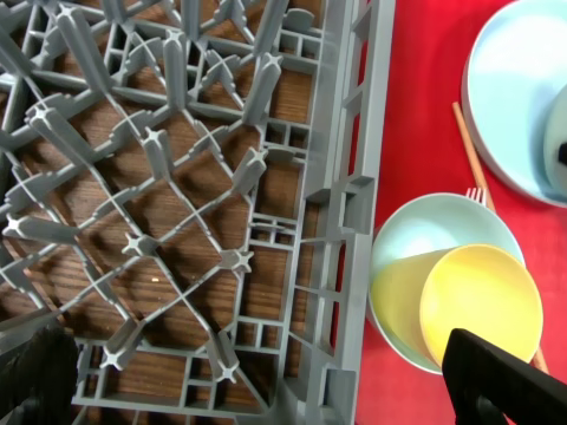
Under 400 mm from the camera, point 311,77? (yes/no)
Yes.
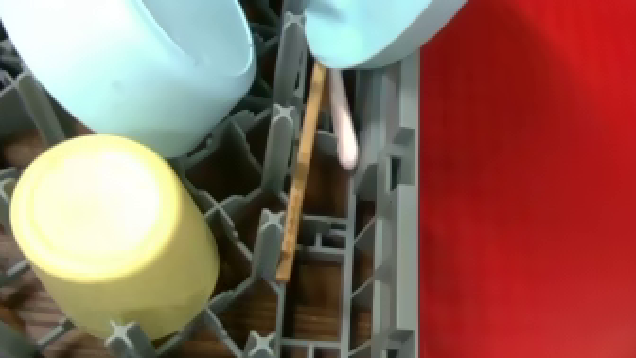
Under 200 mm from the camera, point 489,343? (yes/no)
No.
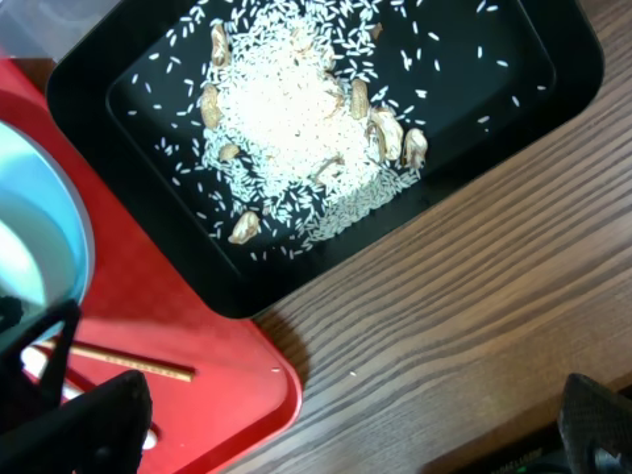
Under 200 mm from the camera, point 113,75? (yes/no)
No.
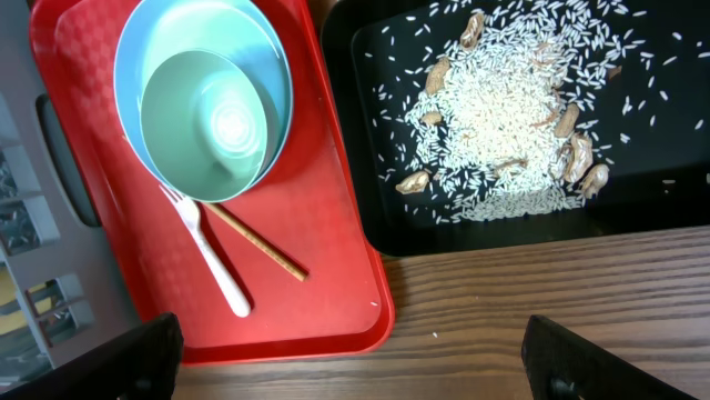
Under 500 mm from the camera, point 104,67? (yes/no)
Yes.
